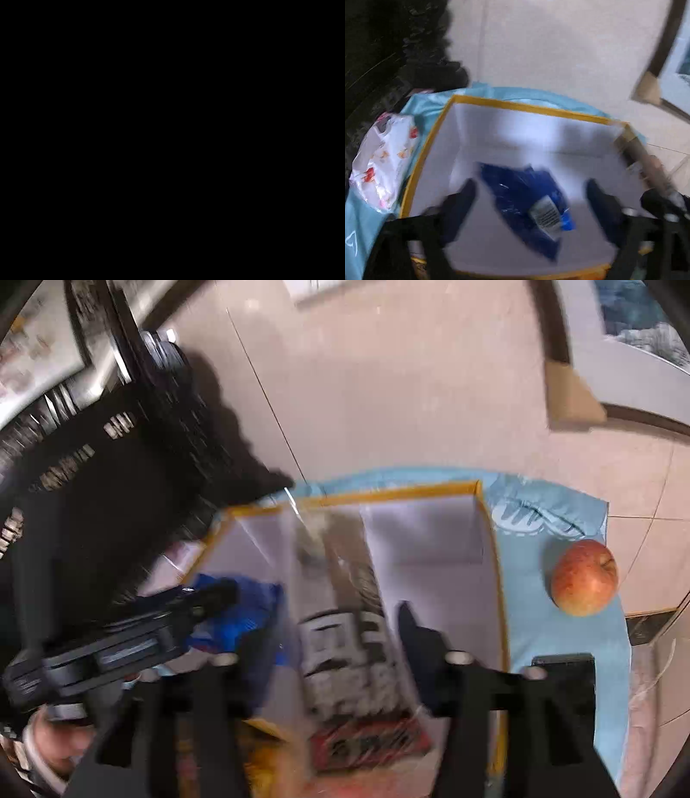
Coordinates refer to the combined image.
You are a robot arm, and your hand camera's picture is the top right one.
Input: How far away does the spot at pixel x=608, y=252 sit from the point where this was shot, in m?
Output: 0.189 m
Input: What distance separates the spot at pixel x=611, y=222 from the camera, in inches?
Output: 2.5 in
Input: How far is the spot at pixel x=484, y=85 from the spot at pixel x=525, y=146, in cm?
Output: 23.6 cm
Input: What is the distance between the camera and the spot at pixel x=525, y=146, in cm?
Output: 31.1 cm
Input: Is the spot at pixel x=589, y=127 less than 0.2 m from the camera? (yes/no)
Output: No
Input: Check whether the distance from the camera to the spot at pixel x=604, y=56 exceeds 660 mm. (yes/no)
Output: No
